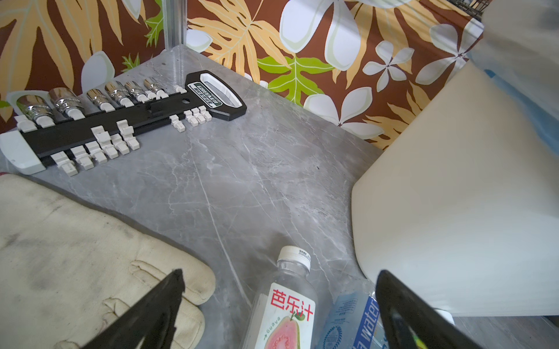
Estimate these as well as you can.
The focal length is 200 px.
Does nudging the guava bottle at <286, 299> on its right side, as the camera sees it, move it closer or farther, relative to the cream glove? closer
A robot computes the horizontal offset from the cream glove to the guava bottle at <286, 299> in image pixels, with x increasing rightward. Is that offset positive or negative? positive
